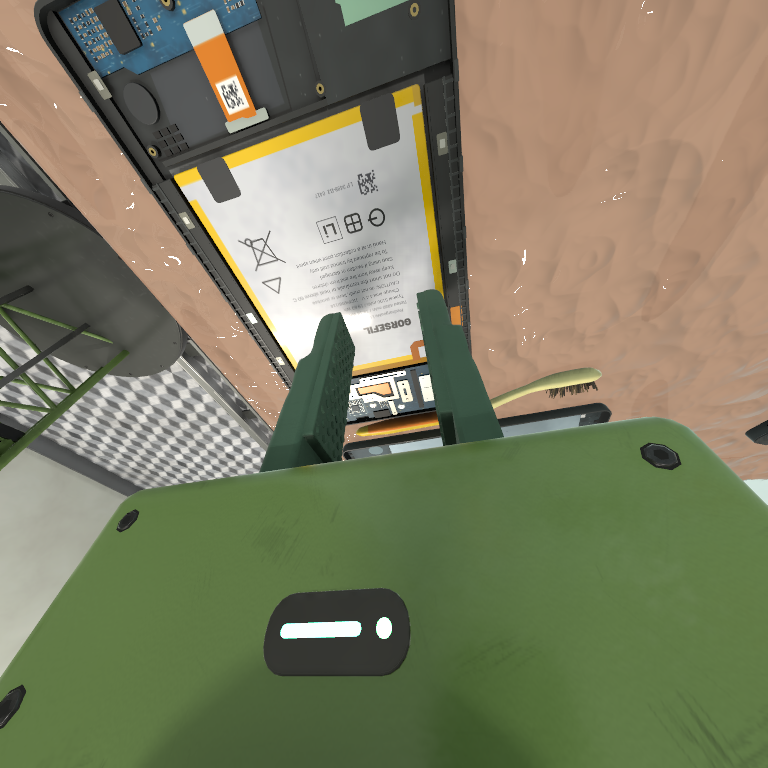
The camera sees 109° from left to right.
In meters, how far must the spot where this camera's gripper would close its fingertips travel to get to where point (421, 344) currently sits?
0.034

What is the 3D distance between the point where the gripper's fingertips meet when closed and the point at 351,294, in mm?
18

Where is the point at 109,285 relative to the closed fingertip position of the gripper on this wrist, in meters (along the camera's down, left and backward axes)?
(-0.198, 0.659, -0.517)

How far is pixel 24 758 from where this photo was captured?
0.109 feet

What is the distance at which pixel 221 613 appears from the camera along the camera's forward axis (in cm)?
3.9

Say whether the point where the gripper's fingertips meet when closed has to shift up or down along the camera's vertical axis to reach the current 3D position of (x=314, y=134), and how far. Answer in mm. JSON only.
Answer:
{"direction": "up", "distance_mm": 52}

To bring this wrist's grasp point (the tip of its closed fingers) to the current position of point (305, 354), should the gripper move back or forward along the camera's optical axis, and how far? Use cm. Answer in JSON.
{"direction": "forward", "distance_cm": 2.7}

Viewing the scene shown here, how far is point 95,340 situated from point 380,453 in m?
0.974

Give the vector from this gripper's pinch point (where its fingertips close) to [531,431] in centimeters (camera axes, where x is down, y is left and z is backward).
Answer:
(7.8, -12.3, -8.8)

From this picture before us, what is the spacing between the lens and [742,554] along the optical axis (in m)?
0.030

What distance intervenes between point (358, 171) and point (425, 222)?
1.30 inches

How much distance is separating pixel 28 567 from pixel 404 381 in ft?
7.771

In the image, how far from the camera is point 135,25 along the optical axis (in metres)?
0.084

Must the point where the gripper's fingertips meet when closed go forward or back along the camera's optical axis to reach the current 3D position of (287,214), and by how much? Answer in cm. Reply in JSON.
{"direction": "back", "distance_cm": 2.5}

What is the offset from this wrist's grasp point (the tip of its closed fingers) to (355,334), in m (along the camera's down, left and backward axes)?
(0.010, 0.016, -0.017)

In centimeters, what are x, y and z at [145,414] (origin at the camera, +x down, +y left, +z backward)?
(15.5, 121.0, -139.0)

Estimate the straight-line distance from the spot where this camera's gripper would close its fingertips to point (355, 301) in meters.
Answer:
0.016

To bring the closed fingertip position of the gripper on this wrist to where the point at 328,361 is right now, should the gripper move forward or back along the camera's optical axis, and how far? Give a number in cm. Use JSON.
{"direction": "back", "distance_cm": 4.0}

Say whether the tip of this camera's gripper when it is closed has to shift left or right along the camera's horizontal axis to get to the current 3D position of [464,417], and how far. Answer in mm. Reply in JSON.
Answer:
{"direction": "right", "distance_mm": 20}

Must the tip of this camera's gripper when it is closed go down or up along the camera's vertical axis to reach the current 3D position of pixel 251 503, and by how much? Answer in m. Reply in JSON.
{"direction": "down", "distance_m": 0.060}
